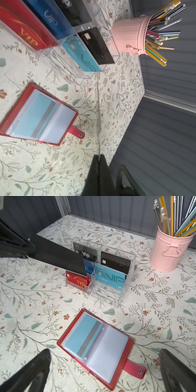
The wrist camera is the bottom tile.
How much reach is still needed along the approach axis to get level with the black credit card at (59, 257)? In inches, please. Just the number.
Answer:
4.3
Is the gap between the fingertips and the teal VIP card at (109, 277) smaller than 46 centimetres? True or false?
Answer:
True.
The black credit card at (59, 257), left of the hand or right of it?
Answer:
left
